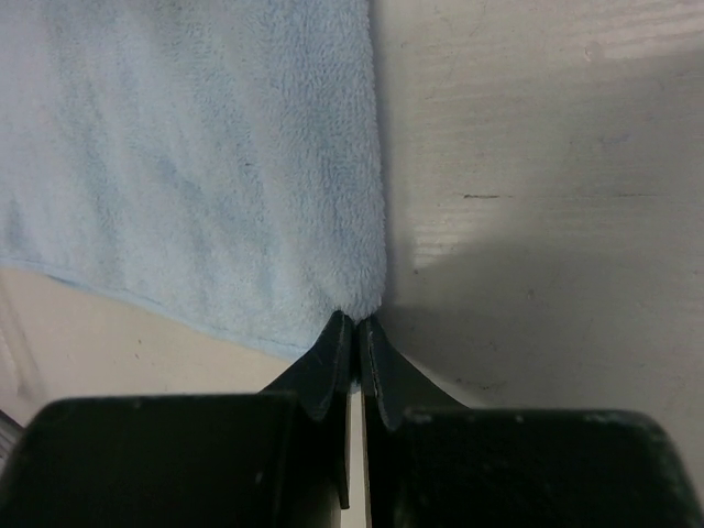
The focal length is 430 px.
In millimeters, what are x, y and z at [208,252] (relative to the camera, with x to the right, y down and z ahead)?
(-64, -8, 182)

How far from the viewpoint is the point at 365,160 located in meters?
0.128

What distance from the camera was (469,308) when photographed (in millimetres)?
127

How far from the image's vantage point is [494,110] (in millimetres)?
106

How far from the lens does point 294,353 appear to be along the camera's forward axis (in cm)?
17.3

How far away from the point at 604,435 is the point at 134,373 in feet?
0.984

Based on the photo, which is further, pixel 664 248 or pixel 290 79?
pixel 290 79

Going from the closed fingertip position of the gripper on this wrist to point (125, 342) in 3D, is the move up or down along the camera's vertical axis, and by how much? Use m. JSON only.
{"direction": "down", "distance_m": 0.027}

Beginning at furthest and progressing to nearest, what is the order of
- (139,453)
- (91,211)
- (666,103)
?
(91,211), (666,103), (139,453)

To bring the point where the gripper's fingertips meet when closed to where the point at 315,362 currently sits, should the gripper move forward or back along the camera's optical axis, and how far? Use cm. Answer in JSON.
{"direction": "back", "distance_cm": 5.3}

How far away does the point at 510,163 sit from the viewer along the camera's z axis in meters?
0.108

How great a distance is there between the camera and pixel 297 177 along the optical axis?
5.58 inches

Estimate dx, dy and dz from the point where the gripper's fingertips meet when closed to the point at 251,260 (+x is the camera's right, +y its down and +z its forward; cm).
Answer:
(-4.1, -2.2, 1.8)

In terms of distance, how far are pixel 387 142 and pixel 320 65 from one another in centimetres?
3.0

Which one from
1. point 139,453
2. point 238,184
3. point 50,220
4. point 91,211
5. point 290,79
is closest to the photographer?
point 139,453

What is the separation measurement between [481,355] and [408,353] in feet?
0.084

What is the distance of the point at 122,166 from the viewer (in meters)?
0.201

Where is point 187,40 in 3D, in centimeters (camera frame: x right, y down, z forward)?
(-6.1, -8.2, 15.1)

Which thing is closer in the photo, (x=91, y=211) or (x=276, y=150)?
(x=276, y=150)

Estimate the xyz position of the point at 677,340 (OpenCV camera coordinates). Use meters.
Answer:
(0.073, 0.016, 0.099)

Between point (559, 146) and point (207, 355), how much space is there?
0.609 feet

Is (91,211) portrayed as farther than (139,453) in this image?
Yes

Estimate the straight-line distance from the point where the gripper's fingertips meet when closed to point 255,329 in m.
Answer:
0.053

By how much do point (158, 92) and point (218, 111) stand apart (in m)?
0.033

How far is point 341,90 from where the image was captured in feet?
0.408

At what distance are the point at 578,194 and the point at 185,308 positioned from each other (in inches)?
6.94

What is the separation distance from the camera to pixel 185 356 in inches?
9.14
